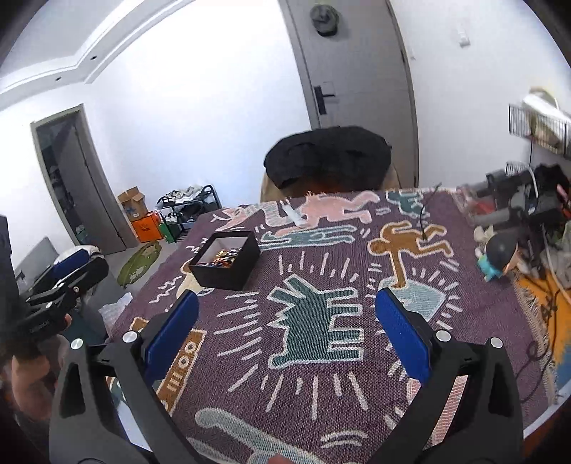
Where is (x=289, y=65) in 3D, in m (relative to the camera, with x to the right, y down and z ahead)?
(0.025, -1.270, 1.368)

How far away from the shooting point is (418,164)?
162.9 cm

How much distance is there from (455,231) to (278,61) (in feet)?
5.564

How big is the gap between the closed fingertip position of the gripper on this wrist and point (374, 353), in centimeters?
20.2

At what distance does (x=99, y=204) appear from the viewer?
211.6 centimetres

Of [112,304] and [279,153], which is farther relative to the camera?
[112,304]

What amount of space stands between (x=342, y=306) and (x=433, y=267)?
18.3 centimetres

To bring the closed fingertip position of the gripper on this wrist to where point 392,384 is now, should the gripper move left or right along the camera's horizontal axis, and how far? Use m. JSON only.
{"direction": "right", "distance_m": 0.126}

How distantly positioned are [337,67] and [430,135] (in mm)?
867

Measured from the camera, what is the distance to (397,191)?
53.9 cm

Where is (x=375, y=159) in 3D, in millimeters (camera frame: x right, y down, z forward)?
(312, -242, 698)

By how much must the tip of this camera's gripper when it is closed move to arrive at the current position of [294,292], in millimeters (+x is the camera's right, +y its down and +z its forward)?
(14, 73, 237)

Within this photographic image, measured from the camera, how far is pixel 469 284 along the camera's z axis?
10.40 inches

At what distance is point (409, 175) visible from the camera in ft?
5.634

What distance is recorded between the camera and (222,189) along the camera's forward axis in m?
2.090

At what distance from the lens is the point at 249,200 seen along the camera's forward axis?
2.123 metres

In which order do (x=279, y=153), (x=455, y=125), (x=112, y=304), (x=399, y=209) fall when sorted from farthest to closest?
1. (x=112, y=304)
2. (x=455, y=125)
3. (x=279, y=153)
4. (x=399, y=209)

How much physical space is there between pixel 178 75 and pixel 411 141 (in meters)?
2.150

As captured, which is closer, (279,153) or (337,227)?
(337,227)

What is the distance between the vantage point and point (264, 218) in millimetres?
624

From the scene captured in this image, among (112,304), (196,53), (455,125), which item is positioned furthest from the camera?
(196,53)

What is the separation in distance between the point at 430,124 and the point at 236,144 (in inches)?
63.10

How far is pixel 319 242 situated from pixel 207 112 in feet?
5.810

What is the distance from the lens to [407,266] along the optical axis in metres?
0.348

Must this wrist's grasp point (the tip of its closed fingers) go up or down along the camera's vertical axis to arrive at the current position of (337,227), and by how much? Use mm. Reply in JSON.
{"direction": "up", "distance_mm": 39}

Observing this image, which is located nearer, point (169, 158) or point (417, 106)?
point (417, 106)

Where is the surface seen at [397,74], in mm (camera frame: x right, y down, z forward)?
(882, -1220, 1246)
